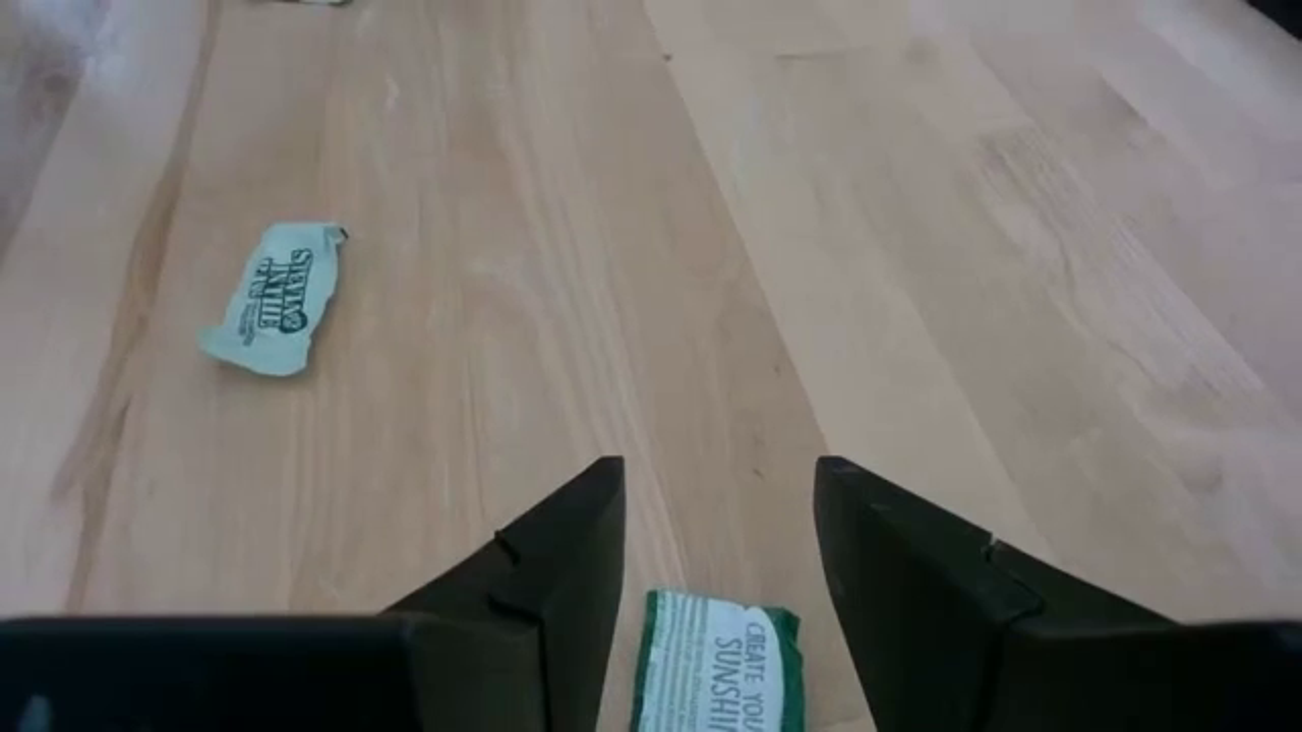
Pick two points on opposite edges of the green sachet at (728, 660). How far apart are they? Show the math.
Actual span ~ 3.6 cm
Opposite edges: (639, 660), (800, 660)
Span in pixels = 800 - 639 = 161 px
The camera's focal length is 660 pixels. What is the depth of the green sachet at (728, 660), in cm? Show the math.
Distance from the camera = focal length * actual span / span in pixels = 660 * 3.6 / 161 = 14.8 cm
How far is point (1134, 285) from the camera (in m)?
0.22
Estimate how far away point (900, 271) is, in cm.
21.9
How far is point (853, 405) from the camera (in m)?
0.19
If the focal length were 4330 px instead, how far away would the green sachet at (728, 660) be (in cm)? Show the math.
Distance from the camera = focal length * actual span / span in pixels = 4330 * 3.6 / 161 = 96.8 cm
